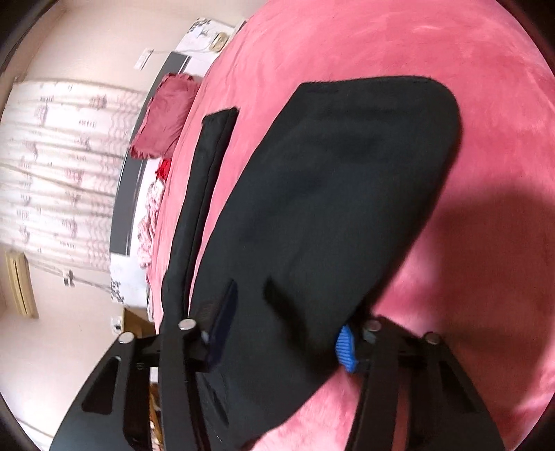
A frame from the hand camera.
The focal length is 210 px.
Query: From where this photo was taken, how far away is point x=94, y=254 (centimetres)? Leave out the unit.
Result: 144.5
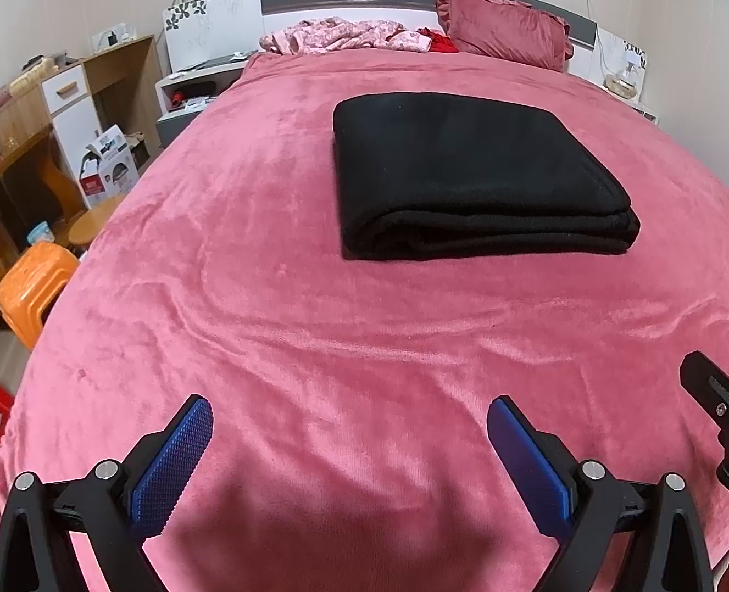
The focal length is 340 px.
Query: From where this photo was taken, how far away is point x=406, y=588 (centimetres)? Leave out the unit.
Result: 12.6
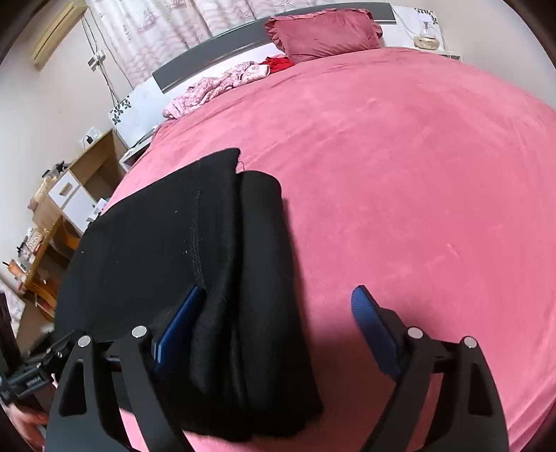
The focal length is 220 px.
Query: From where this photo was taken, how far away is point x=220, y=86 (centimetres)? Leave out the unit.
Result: 104.9
